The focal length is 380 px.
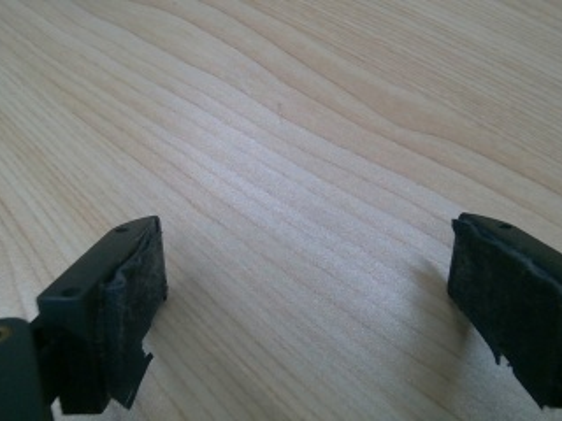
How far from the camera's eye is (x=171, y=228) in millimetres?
117

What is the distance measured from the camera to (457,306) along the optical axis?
0.351 ft

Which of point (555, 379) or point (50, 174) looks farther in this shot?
point (50, 174)

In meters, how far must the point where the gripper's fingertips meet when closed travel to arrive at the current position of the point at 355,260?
0.017

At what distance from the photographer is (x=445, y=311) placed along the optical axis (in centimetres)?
10.7

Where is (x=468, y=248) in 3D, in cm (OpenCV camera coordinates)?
(4.1, 0.8, 8.5)

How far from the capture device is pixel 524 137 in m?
0.138

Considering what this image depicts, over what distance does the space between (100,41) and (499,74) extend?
0.539 ft

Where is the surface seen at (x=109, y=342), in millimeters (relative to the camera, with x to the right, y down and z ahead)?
(-29, 23, 65)

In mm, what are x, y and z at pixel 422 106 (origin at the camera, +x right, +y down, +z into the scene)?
(53, -39, 145)

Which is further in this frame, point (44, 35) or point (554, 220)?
point (44, 35)

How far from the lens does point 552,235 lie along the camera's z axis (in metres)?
0.119

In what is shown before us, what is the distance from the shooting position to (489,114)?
0.143 metres

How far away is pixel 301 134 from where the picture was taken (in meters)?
0.136

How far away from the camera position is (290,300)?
10.7cm

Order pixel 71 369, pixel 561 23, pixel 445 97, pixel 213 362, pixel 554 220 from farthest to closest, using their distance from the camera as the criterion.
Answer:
pixel 561 23 → pixel 445 97 → pixel 554 220 → pixel 213 362 → pixel 71 369

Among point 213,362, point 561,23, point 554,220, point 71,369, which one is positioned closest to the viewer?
point 71,369

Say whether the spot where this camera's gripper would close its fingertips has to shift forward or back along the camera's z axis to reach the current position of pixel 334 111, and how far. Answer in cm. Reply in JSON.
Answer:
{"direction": "forward", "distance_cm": 2.9}

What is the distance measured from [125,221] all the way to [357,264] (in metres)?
0.071

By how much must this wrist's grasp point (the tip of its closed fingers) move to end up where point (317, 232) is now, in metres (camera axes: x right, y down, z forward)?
(0.004, 0.000, 0.005)

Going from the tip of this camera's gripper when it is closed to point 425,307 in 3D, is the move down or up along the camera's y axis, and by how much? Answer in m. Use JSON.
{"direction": "down", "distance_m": 0.021}

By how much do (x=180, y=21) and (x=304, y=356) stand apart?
14.6cm

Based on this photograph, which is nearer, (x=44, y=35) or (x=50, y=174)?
(x=50, y=174)

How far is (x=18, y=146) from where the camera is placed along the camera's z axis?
0.427 feet

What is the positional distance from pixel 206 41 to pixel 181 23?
0.017 meters

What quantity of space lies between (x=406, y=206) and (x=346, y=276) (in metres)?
0.032

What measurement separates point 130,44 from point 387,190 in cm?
12.0
